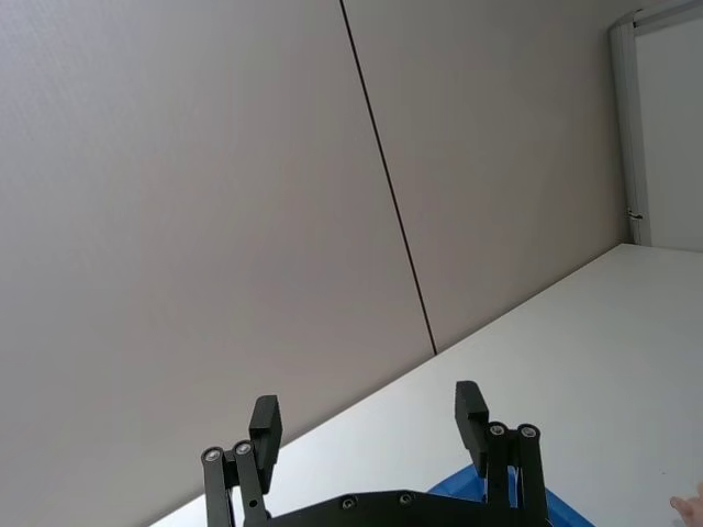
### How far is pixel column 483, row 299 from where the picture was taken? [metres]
0.641 metres.

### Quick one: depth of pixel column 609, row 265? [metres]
0.686 metres.

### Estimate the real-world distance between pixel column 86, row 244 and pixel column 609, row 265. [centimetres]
71.7 centimetres.

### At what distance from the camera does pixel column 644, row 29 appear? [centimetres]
60.1 centimetres.

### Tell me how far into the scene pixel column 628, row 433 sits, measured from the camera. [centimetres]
39.6 centimetres.

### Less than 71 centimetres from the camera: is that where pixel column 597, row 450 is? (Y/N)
Y.

